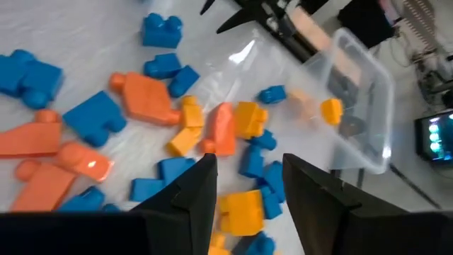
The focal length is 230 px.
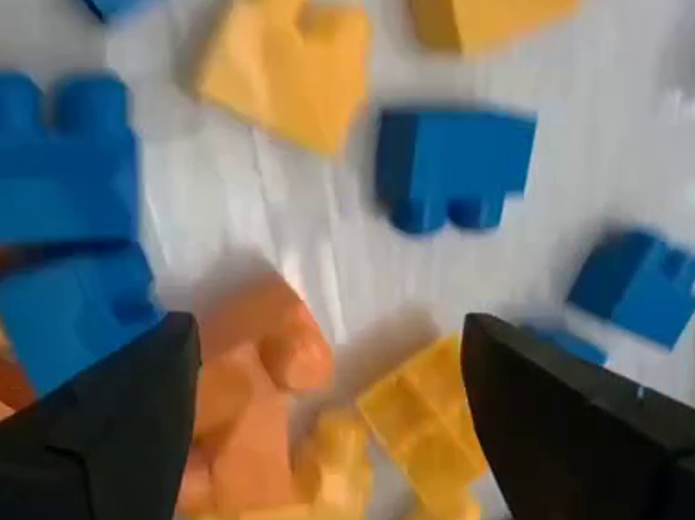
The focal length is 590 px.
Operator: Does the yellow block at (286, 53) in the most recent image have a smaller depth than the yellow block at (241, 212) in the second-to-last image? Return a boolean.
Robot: true
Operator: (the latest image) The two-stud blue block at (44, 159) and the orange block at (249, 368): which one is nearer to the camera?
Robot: two-stud blue block
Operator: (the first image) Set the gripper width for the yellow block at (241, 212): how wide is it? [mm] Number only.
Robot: 73
